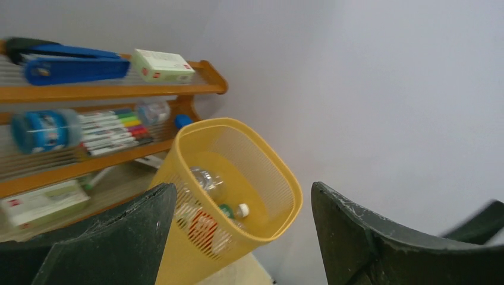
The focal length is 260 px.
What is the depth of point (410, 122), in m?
0.536
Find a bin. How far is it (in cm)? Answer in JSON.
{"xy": [279, 178], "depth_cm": 57.4}
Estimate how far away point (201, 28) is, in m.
0.707
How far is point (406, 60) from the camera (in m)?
0.520
